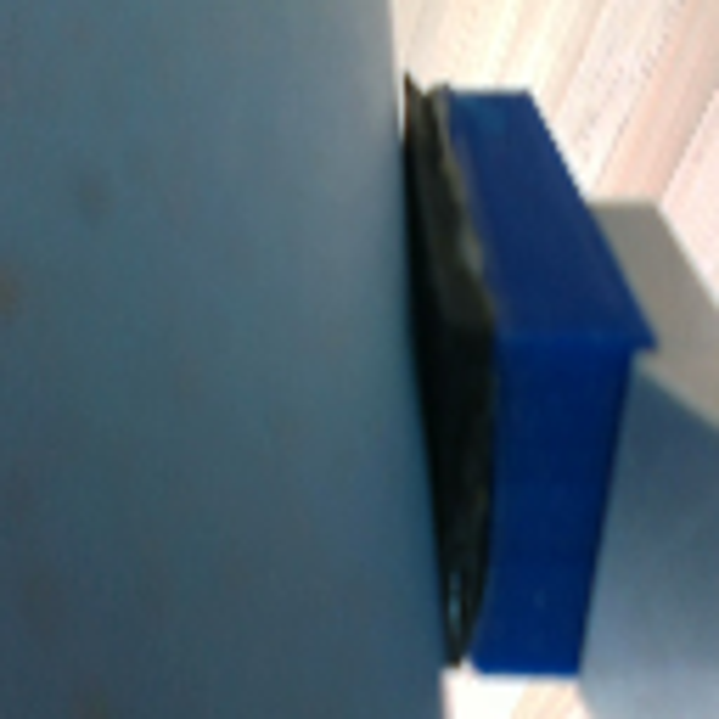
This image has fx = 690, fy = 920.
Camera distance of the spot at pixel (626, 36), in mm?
Looks like 333 mm.
